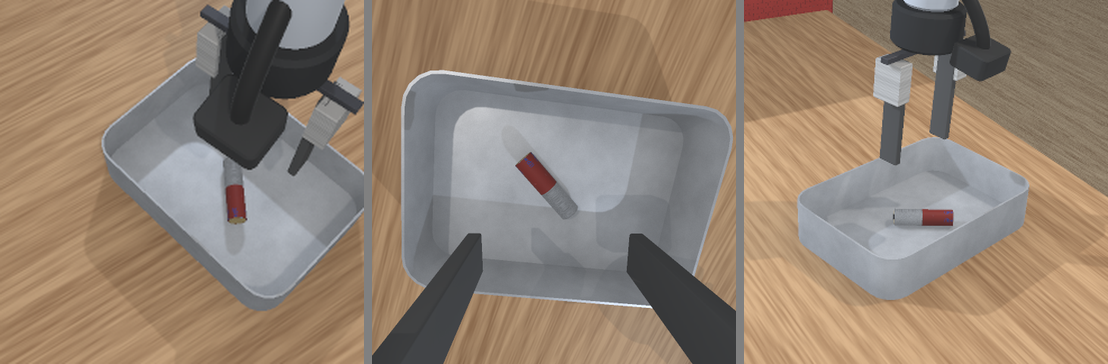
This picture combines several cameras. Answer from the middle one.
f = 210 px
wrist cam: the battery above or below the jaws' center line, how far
0.023 meters up
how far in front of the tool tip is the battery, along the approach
Approximately 0.070 meters
